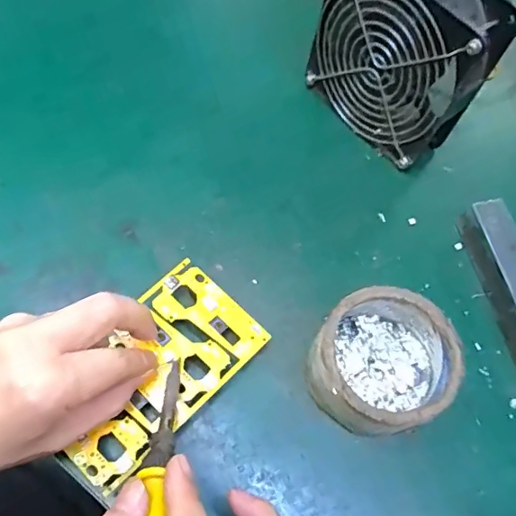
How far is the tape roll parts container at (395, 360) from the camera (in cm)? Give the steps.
Endpoints: (306, 366), (464, 366)
True span ≈ 10.0 cm
Apparent span = 464 - 306 = 158 px
Focal length ≈ 500 px
Distance = focal length · true span / apparent span = 500 · 10.0 / 158 = 31.6 cm
